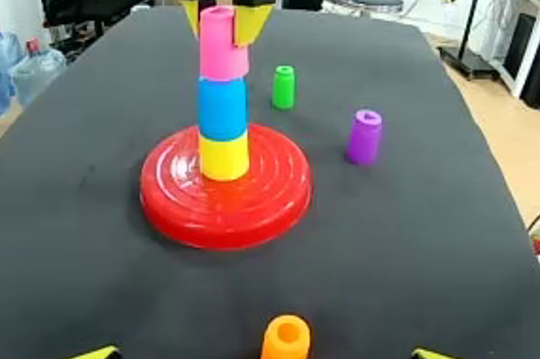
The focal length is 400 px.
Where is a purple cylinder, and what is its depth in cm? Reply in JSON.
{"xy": [363, 136], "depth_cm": 42.2}
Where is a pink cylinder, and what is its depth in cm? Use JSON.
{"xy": [218, 44], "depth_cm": 28.8}
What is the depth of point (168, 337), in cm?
28.5
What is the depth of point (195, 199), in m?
0.360
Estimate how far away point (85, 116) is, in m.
0.501
